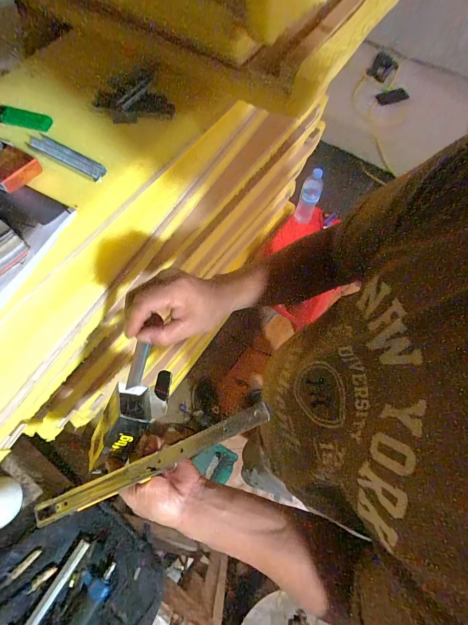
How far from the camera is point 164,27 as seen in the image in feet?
1.28

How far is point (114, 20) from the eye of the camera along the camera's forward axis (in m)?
0.43

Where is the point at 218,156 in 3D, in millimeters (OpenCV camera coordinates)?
(-26, -271, 540)

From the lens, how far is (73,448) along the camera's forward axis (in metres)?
0.79

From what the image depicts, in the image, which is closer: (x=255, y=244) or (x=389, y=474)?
(x=389, y=474)

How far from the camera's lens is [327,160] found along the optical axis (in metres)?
1.64

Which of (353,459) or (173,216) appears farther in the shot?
(173,216)

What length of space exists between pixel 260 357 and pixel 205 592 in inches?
27.43

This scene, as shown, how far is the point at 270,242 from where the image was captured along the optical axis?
1.16 meters

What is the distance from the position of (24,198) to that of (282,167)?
0.63 meters

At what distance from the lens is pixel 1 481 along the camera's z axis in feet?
2.25

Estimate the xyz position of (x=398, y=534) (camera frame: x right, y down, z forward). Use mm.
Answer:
(123, 166, 232)

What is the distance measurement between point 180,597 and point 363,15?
3.722ft

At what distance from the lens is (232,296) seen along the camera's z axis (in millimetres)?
362

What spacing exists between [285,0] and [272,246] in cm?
73.4

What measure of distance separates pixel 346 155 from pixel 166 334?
168.9 centimetres

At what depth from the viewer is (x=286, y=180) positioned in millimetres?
917

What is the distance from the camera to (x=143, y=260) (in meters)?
0.50

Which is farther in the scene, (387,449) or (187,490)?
(187,490)

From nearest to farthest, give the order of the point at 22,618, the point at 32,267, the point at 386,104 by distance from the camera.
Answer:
1. the point at 32,267
2. the point at 22,618
3. the point at 386,104

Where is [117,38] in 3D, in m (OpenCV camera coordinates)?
(-0.172, -0.405, 0.457)

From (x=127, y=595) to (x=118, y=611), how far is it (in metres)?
0.03

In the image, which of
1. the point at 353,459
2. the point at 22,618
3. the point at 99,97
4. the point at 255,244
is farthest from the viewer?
the point at 255,244
